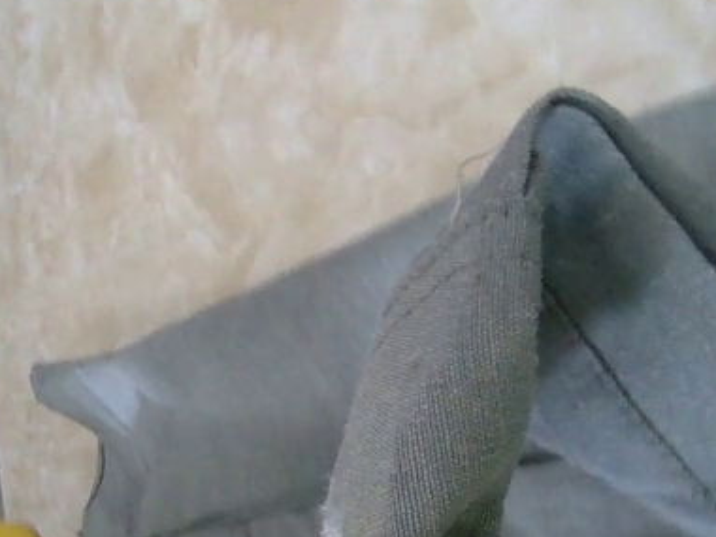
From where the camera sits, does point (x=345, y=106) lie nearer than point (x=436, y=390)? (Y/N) N
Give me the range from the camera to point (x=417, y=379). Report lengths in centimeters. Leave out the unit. 8.6
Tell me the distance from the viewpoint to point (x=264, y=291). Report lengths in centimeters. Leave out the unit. 28.8
